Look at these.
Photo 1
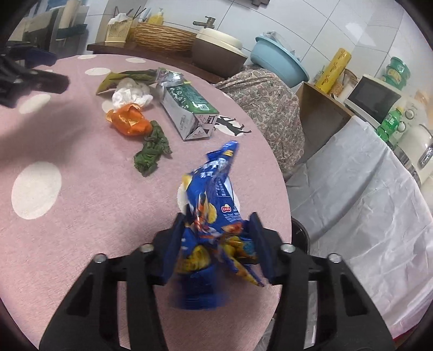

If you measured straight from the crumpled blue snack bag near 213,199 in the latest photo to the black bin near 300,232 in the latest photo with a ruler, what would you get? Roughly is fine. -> Straight line: 17 inches.
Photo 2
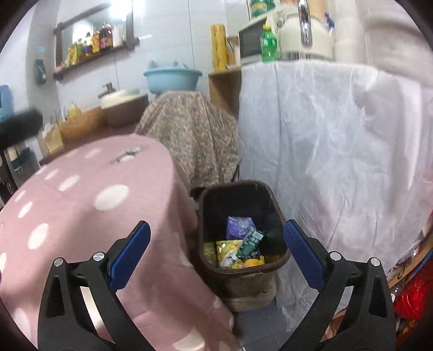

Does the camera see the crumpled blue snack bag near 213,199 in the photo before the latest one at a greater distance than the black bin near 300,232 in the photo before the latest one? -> No
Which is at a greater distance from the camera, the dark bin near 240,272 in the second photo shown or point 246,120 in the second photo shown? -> The farther one is point 246,120 in the second photo shown.
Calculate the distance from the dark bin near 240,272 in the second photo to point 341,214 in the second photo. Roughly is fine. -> My estimate is 9 inches.
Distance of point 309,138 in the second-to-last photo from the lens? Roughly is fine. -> Close to 39 inches.
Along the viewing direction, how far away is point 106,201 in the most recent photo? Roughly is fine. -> Maybe 9 inches.
